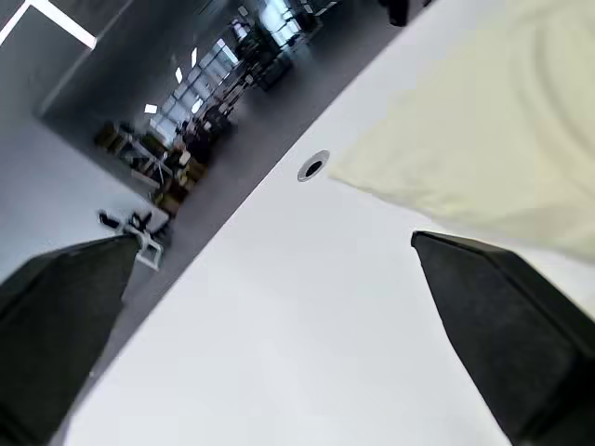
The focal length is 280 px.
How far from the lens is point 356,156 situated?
41.2cm

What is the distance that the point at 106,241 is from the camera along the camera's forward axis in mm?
82

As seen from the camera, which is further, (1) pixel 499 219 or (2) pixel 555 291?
(1) pixel 499 219

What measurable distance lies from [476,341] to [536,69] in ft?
1.031

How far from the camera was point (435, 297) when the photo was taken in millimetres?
87

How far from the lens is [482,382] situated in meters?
0.068

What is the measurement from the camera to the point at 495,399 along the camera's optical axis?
63 mm

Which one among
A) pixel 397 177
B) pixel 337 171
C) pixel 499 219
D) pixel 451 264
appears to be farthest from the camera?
pixel 337 171

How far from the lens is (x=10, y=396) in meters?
0.048

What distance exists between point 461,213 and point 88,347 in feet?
0.760

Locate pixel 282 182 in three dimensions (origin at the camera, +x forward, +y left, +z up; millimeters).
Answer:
(577, 30, 109)

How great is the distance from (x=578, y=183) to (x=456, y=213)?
0.069m

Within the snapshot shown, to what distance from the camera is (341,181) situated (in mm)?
393

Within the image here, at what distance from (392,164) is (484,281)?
0.947 ft

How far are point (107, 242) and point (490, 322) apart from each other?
102mm

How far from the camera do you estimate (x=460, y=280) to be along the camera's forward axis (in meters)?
0.072

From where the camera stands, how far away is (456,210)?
0.218 m

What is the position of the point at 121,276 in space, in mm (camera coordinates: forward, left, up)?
(87, 54, -13)

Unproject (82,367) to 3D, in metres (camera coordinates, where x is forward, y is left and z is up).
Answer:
(0.070, 0.053, -0.033)

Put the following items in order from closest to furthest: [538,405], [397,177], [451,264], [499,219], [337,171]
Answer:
[538,405] < [451,264] < [499,219] < [397,177] < [337,171]

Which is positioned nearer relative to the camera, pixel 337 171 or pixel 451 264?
pixel 451 264

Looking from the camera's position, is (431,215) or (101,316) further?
(431,215)

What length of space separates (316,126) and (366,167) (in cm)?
30.0
